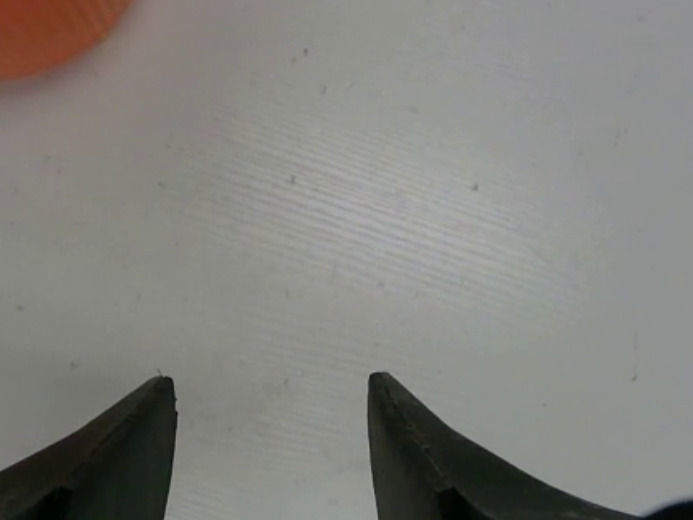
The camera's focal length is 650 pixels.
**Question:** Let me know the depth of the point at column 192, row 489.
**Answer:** 0.291 metres

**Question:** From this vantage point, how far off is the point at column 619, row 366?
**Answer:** 0.330 metres

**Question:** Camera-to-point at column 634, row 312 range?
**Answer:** 0.332 metres

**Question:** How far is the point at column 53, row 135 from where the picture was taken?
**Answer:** 0.285 metres

